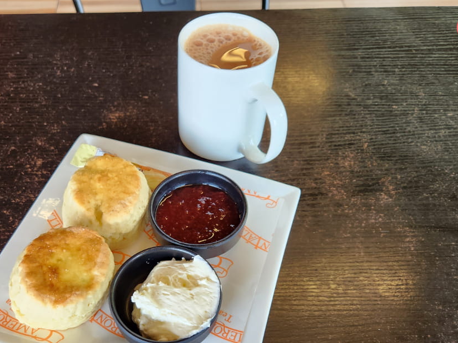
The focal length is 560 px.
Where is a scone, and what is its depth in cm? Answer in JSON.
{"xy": [61, 278], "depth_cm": 39.3}
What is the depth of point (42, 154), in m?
0.52
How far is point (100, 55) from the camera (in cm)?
59.7
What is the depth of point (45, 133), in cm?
53.2
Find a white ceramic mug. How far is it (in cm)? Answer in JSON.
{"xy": [229, 99], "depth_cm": 44.2}
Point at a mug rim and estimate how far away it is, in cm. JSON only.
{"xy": [220, 19], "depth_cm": 48.4}
